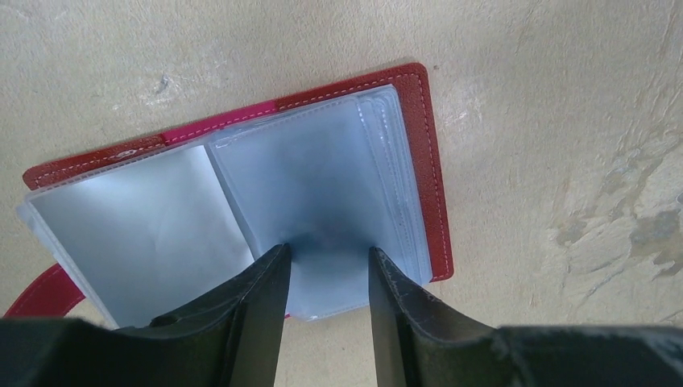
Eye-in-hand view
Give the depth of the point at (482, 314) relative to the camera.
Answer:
19.1 cm
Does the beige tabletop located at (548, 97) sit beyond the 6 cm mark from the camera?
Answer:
Yes
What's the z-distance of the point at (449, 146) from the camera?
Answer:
14.6 cm
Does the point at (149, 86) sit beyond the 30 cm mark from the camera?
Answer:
No
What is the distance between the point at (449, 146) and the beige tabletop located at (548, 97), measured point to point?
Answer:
4.4 cm
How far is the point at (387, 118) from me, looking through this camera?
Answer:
12.8 cm
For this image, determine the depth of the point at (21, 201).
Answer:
14.2 cm
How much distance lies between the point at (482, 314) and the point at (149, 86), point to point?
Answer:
19.3 cm
